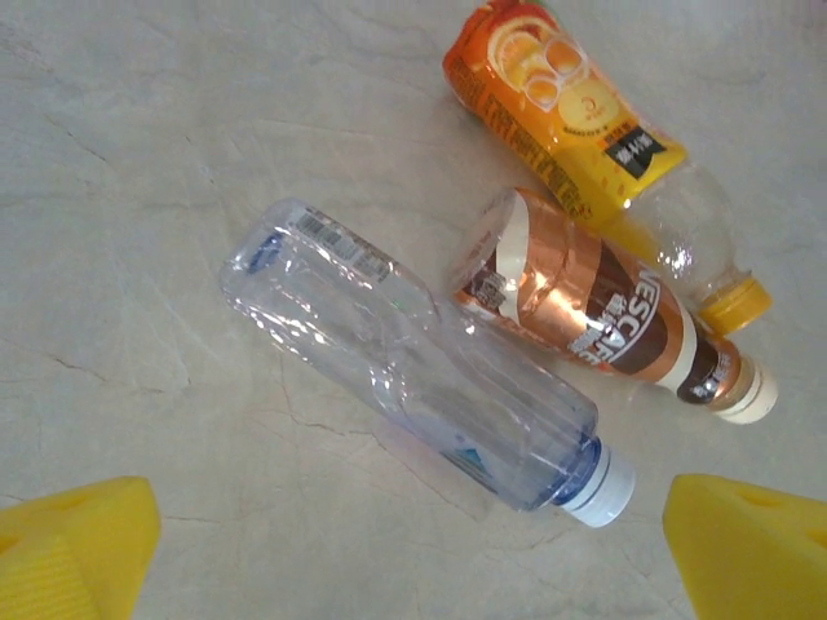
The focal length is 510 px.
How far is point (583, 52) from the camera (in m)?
0.251
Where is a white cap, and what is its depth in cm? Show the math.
Pixel: (604, 496)
Edge pixels: (582, 522), (624, 460)
Span in pixels = sqrt((624 - 582)**2 + (522 - 460)**2) = 75 px
True span ~ 3.0 cm
Distance = focal length * true span / span in pixels = 510 * 3.0 / 75 = 20.4 cm
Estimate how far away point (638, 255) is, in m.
0.244
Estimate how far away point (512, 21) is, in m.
0.247
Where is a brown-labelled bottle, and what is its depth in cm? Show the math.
Pixel: (558, 284)
Edge pixels: (594, 367), (649, 266)
Span in pixels = sqrt((649 - 594)**2 + (367 - 266)**2) = 115 px
True span ~ 4.9 cm
Distance = focal length * true span / span in pixels = 510 * 4.9 / 115 = 21.7 cm
